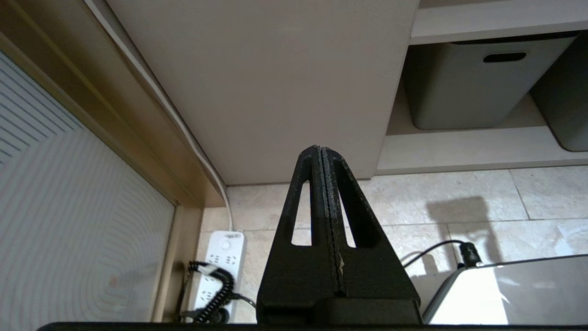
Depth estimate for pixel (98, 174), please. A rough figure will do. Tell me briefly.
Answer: About 0.49 m from the camera.
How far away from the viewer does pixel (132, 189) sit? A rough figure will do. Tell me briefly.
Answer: 0.57 m.
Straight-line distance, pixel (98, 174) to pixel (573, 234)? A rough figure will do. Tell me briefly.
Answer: Just about 1.02 m.
